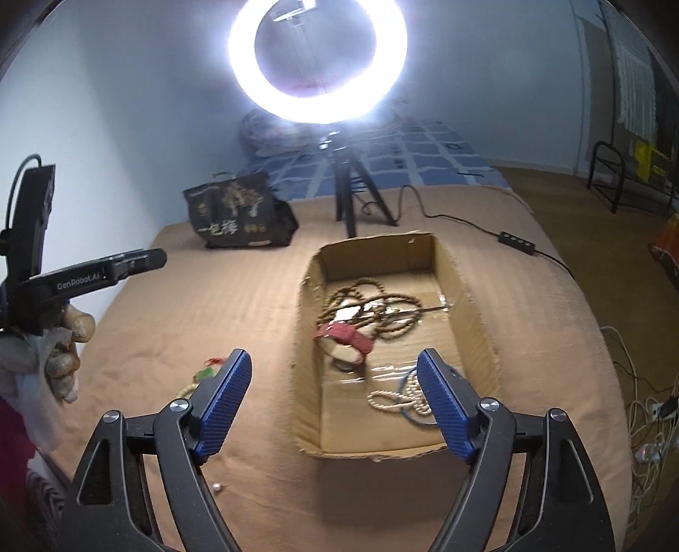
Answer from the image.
- Please compare the spot at pixel (x=377, y=226) and the spot at pixel (x=472, y=176) and say which is nearer to the camera. Answer in a sentence.
- That would be the spot at pixel (x=377, y=226).
- Depth of the spot at pixel (x=161, y=94) from the viewer in millimetres? Tell me briefly.
- Depth: 557 millimetres.
- What's the camera depth reading for the spot at pixel (x=507, y=326) in millimetres? Answer in a sentence.
- I'd say 264 millimetres.
